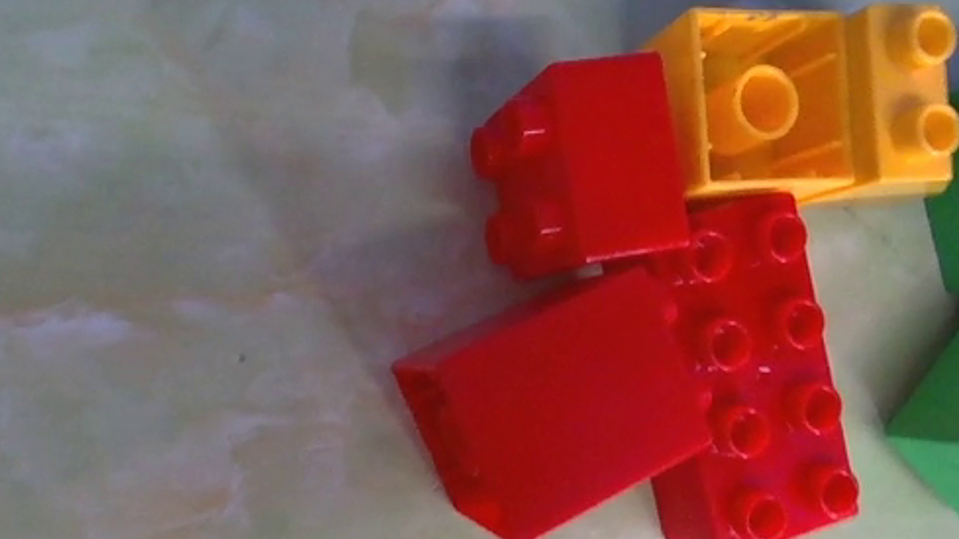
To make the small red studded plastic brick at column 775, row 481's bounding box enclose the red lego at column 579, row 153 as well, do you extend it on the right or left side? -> left
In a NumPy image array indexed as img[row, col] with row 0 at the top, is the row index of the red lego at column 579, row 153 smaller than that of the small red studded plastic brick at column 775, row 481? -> yes
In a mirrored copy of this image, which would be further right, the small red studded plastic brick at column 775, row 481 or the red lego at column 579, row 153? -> the red lego
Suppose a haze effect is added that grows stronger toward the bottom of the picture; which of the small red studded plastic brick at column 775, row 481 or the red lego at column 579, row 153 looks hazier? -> the small red studded plastic brick
